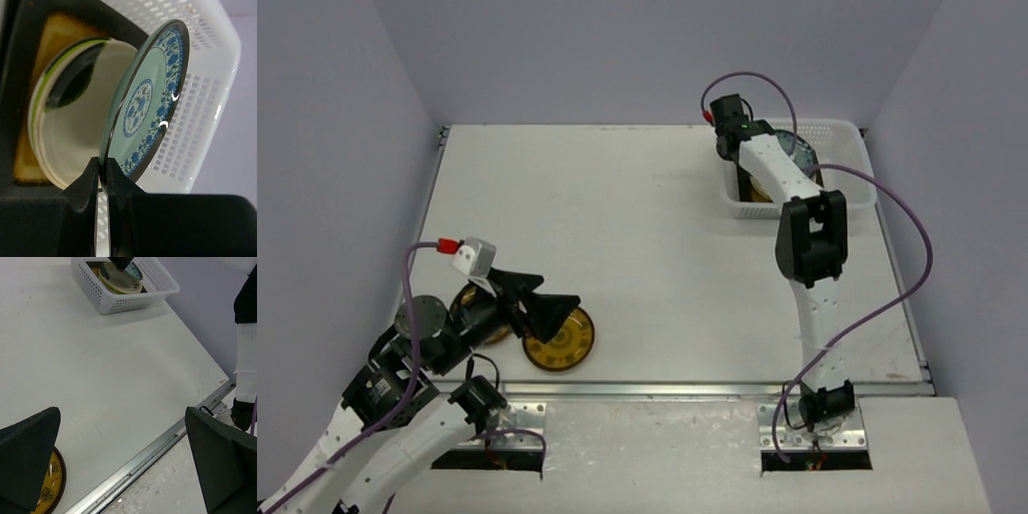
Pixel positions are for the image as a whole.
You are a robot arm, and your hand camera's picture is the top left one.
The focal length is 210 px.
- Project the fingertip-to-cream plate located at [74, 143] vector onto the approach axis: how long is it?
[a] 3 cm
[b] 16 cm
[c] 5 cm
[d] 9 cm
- [c]
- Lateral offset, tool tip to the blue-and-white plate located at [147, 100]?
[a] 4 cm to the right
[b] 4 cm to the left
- [a]
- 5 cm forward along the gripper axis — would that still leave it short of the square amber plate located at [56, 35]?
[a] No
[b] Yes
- [b]
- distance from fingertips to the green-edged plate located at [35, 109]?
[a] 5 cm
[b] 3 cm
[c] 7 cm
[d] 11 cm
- [c]
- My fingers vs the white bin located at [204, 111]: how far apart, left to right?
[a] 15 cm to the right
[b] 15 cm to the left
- [a]
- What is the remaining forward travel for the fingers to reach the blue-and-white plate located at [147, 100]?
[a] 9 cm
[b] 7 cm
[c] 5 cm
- [b]
